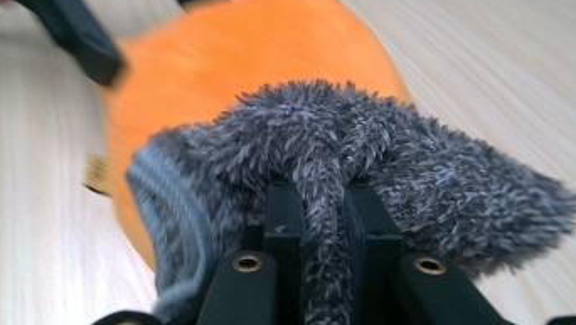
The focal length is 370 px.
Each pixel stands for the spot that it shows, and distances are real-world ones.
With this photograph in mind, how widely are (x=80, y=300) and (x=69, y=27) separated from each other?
11.8 centimetres

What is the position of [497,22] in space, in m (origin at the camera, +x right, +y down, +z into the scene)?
(0.195, -0.130, 0.349)

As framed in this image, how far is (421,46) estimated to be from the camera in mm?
315

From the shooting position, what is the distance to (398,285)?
67 mm

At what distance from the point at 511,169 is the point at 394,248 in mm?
49

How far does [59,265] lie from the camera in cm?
17.3

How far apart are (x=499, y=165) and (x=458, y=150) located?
0.011m

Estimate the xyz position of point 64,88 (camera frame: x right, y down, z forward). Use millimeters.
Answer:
(-155, -51, 253)

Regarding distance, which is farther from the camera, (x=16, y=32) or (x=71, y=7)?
(x=16, y=32)

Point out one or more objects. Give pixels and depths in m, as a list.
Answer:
- grey cloth (361, 154): 0.098 m

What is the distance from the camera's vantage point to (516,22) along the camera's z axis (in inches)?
13.82

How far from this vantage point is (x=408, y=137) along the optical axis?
10.4 cm

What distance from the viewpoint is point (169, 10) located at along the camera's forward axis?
0.325 metres

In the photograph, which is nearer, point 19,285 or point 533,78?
point 19,285

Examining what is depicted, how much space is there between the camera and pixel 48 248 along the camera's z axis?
178 millimetres

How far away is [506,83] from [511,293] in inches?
6.99

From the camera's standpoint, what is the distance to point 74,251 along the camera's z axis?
178 mm
